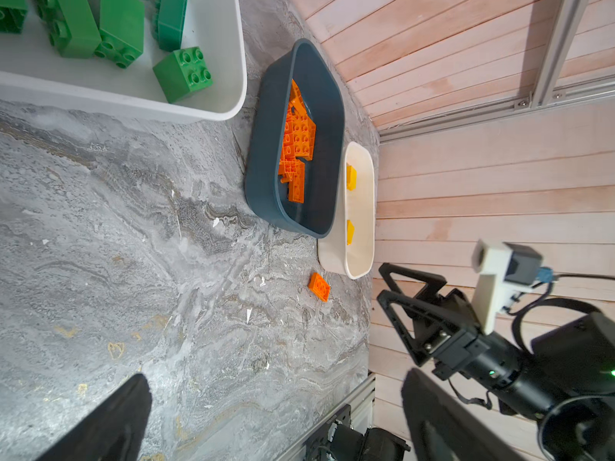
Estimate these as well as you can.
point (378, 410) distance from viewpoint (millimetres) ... 835
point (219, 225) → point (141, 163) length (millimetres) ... 108
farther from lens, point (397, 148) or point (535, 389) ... point (397, 148)
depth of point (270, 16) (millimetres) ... 397
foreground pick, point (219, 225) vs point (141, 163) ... point (141, 163)
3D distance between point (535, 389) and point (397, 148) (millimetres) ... 743
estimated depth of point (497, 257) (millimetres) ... 282
